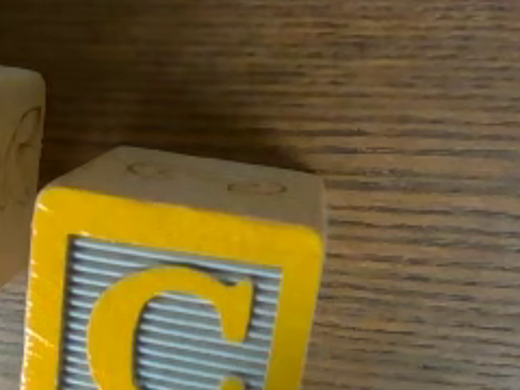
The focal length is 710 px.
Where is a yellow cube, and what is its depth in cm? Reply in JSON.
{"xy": [174, 271], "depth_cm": 7.3}
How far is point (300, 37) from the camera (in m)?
0.091
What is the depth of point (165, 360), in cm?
7.5
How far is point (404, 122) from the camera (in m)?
0.091
